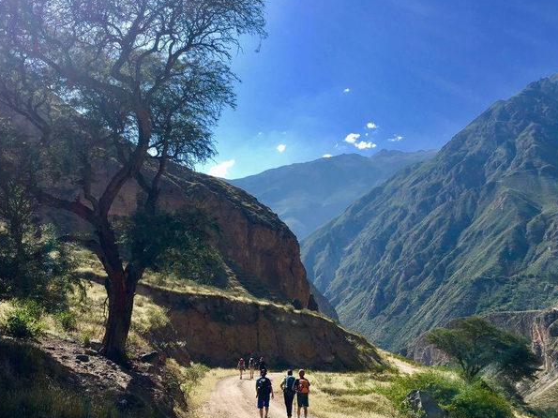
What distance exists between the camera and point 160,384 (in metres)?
13.0

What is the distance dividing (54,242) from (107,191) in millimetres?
2307

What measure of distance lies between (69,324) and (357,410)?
11.4 m

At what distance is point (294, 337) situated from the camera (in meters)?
44.1

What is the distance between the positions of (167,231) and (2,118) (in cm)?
712

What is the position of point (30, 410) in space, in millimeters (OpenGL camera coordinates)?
(-3913, -3166, -6590)

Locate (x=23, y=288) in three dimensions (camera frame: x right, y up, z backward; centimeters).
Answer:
(-662, -206, -1090)

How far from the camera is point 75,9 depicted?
44.2 ft

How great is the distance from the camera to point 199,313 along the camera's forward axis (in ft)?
127

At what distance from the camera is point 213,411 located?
15192 mm

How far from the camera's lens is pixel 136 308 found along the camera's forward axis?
26711 mm

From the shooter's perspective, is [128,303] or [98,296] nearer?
[128,303]

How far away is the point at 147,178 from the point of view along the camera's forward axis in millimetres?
55076

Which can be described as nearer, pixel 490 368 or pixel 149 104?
pixel 149 104

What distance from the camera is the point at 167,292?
125ft

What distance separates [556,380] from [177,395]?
9053 cm

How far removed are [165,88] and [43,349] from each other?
9113 millimetres

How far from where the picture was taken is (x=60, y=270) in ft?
39.4

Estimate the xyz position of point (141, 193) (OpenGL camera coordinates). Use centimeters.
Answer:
(-490, 55, -1518)

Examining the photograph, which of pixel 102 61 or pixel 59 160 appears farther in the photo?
pixel 102 61

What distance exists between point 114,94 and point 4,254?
594 centimetres

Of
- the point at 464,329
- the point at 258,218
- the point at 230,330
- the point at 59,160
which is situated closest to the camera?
the point at 59,160

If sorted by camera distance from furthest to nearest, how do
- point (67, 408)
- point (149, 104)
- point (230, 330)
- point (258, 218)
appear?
point (258, 218) > point (230, 330) > point (149, 104) > point (67, 408)
